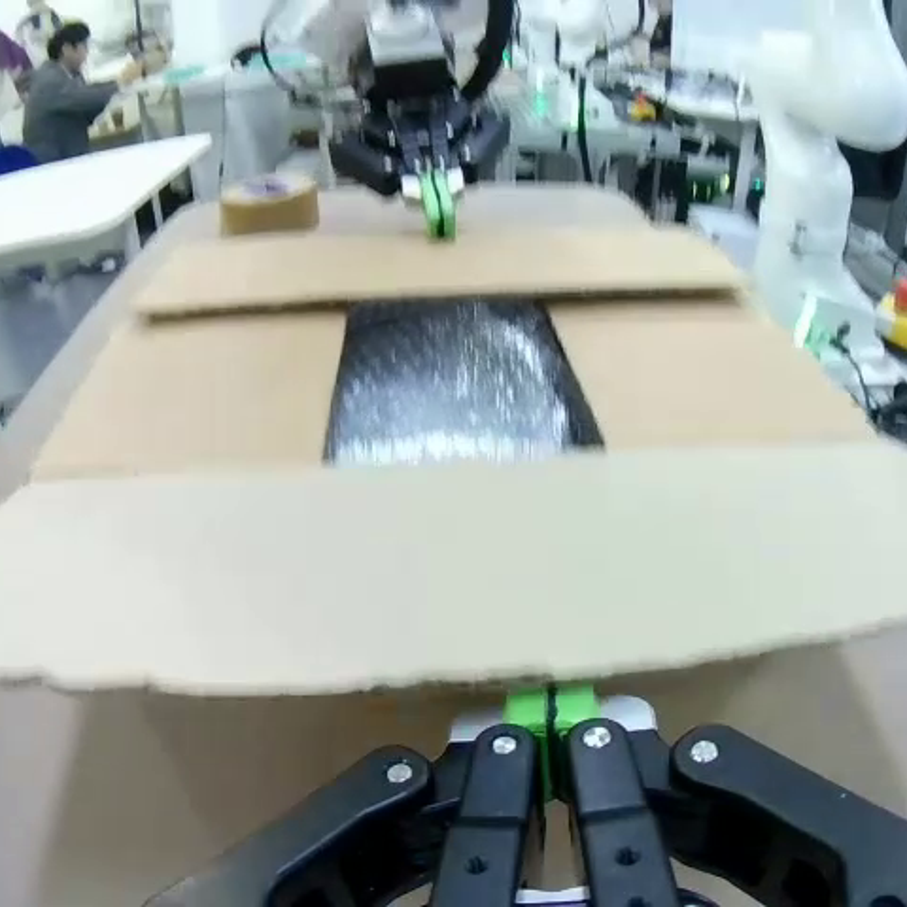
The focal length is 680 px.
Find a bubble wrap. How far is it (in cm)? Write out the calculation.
Pixel: (460, 380)
Edge pixels: (337, 383), (575, 376)
Size in the image = √((575 - 337)² + (383 - 376)²) = 238 px
Real size ≈ 10.5 cm
Depth = focal length × real size / size in the image = 680 × 10.5 / 238 = 30.0 cm
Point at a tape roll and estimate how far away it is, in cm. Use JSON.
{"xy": [271, 203], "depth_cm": 67.6}
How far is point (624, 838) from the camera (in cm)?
7.9
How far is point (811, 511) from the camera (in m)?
0.19
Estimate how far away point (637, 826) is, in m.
0.08
